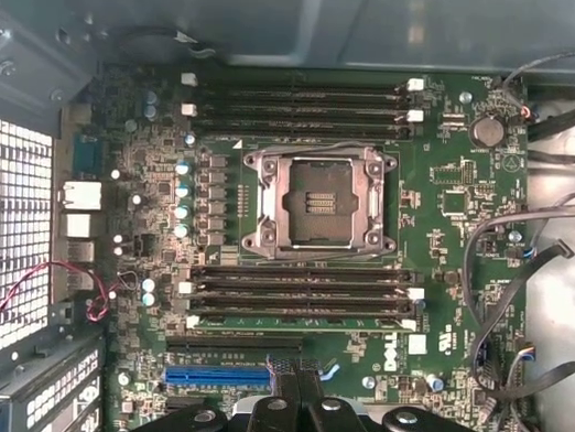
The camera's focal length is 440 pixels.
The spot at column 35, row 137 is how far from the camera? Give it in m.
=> 0.234 m
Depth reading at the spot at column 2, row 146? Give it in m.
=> 0.203 m
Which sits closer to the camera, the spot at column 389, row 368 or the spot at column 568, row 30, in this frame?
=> The spot at column 568, row 30
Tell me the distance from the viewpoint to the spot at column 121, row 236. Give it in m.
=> 0.280 m
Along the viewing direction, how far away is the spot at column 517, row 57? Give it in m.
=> 0.274 m
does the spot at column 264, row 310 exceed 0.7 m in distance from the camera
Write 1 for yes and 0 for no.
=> 0
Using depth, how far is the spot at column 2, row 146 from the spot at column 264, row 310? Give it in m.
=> 0.180 m
